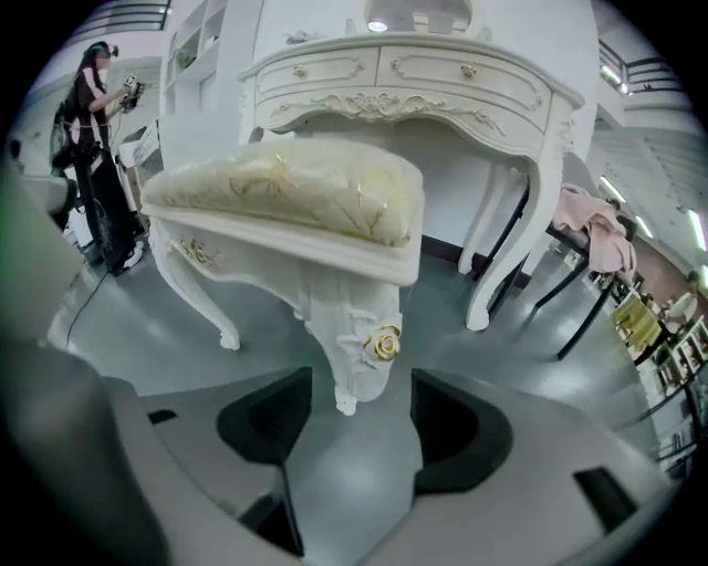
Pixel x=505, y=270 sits 384 mm from the camera.
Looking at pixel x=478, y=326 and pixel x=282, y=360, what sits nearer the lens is pixel x=282, y=360.
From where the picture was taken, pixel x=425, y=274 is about 776 mm away.
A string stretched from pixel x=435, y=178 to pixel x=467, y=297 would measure 574 mm.
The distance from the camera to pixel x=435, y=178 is 655 mm.
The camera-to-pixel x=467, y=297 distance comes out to 683 mm.
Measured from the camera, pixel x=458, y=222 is 737 mm away.
